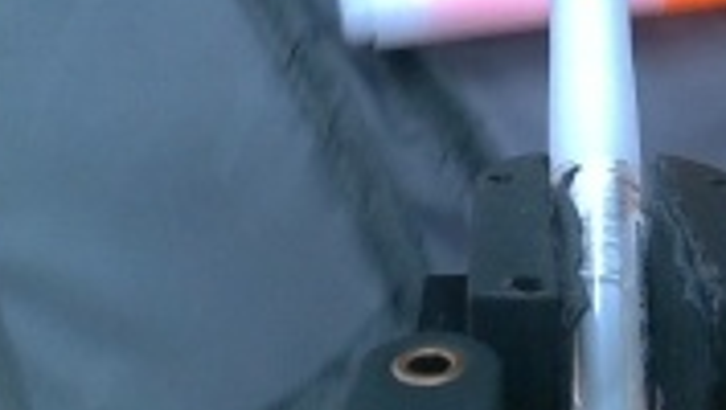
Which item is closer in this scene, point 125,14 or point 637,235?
point 637,235

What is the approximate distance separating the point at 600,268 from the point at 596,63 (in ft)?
0.105

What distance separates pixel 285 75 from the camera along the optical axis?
0.670 ft

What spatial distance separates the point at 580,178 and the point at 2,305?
14.0 centimetres

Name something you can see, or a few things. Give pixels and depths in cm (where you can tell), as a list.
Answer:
- open dark pencil case (88, 141): 21.1 cm
- clear pen (596, 63)

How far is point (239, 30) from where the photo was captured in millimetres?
213

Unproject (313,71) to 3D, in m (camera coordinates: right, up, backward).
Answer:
(-0.010, 0.029, -0.205)

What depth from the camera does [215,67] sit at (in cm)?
21.1

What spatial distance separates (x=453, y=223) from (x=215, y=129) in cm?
5.5

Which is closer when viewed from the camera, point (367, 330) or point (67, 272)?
point (367, 330)

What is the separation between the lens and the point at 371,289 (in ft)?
0.572

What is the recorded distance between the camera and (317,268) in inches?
7.13

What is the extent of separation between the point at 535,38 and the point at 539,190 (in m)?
0.150

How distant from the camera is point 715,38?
229mm

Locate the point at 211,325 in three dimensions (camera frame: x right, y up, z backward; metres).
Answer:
(-0.028, -0.024, -0.183)

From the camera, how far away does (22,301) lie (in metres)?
0.198

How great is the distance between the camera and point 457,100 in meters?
0.230

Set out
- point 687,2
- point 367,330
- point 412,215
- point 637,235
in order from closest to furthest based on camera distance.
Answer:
point 637,235 < point 367,330 < point 412,215 < point 687,2
